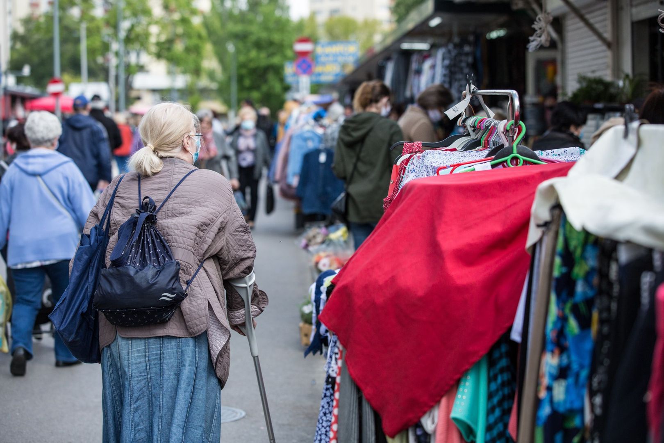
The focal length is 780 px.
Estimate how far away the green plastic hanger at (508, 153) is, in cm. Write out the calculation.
Endpoints: (456, 171), (545, 162)
Actual size ≈ 37.5 cm
Size in pixels = √((545 - 456)² + (171 - 162)²) = 89 px
Distance from the camera = focal length · actual size / size in pixels = 780 · 37.5 / 89 = 328.7 cm
